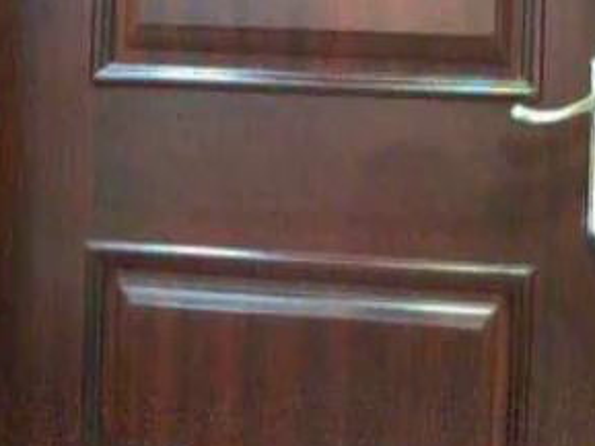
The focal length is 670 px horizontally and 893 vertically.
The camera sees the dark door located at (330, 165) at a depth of 66.5 cm.
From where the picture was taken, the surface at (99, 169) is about 68.9 cm away.
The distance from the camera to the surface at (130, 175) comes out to 68.6 cm.
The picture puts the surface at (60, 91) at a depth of 69.4 cm.
